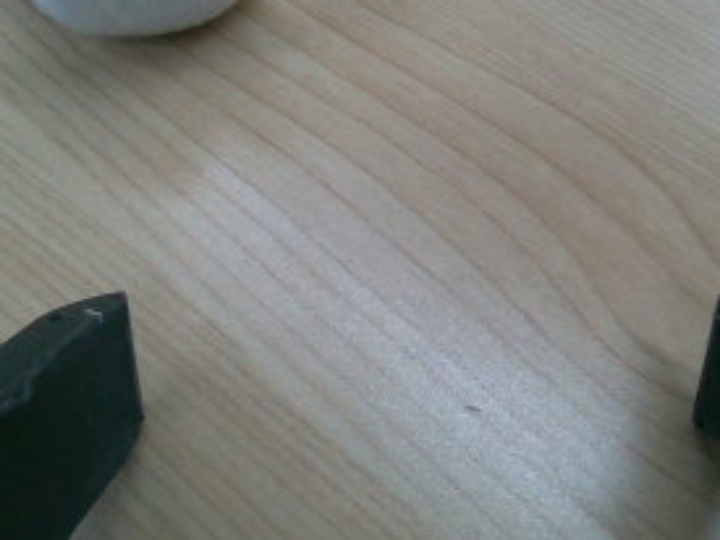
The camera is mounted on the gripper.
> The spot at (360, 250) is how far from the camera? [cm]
Estimated at 11.2 centimetres.
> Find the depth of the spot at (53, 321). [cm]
I'd say 7.4 centimetres.
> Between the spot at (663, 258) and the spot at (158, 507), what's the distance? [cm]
Around 10.3 centimetres.
